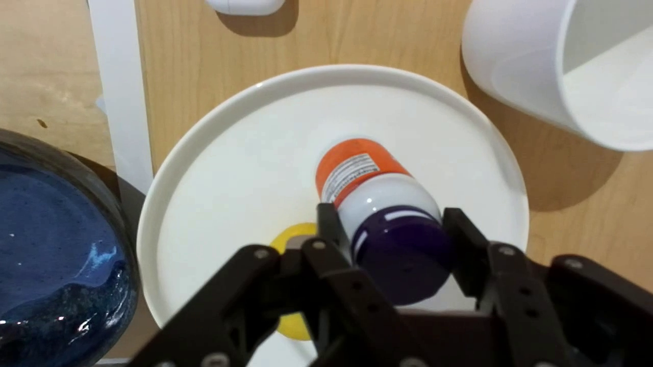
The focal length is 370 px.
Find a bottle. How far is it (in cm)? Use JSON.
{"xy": [400, 248], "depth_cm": 14.0}
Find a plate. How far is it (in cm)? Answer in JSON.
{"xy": [232, 191], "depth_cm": 23.6}
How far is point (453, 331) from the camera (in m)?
0.090
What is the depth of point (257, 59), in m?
0.213
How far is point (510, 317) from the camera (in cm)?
8.7
